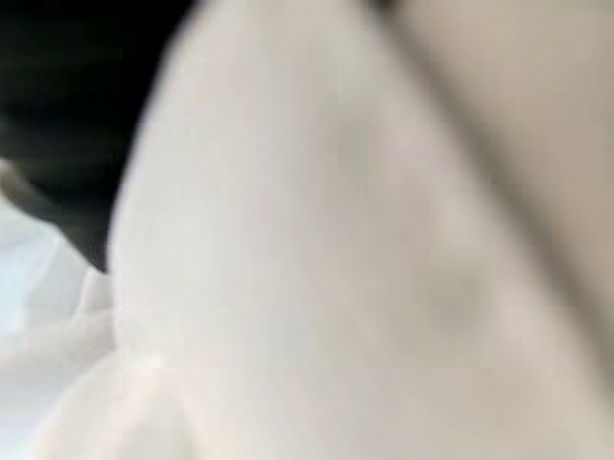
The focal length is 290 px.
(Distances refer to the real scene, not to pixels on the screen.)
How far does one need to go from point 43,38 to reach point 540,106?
5.70 inches

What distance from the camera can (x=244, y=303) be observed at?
10.5 cm

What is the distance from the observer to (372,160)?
9.1 centimetres

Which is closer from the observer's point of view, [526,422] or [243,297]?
[526,422]

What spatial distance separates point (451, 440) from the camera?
0.073m

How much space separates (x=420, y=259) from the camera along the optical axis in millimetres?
85

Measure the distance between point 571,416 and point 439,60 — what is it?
9.7cm

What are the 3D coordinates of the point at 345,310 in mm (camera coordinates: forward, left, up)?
(93, -15, -23)

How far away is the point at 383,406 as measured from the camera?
8.1cm

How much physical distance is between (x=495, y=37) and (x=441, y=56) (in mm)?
13

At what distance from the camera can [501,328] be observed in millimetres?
76

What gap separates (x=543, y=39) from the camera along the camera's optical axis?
0.220 ft

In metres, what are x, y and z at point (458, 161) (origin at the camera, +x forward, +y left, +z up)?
(0.081, -0.044, 0.022)

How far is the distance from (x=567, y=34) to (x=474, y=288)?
6.4cm

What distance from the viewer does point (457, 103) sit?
3.26 inches

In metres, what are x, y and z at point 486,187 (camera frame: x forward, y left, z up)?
(0.079, -0.051, 0.015)

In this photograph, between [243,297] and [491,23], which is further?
[243,297]

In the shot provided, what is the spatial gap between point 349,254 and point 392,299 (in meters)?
0.019

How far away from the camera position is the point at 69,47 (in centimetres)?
9.3
